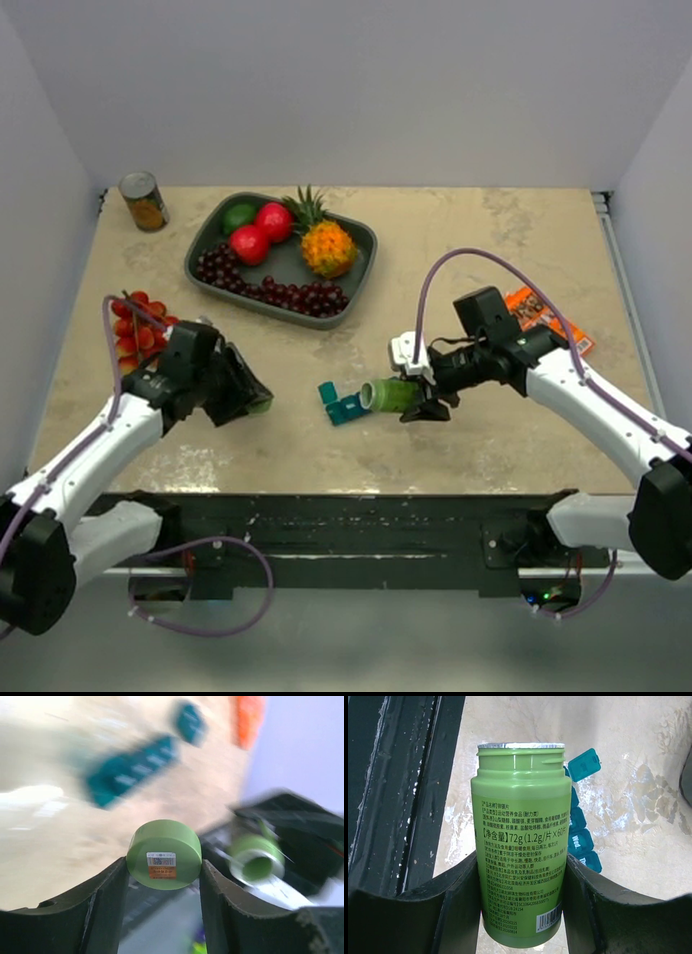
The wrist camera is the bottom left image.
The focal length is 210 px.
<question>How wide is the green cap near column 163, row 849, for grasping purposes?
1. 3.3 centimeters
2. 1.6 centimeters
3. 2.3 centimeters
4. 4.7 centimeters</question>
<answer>4</answer>
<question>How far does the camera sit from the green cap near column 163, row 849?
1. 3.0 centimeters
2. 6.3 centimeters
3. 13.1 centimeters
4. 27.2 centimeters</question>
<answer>3</answer>
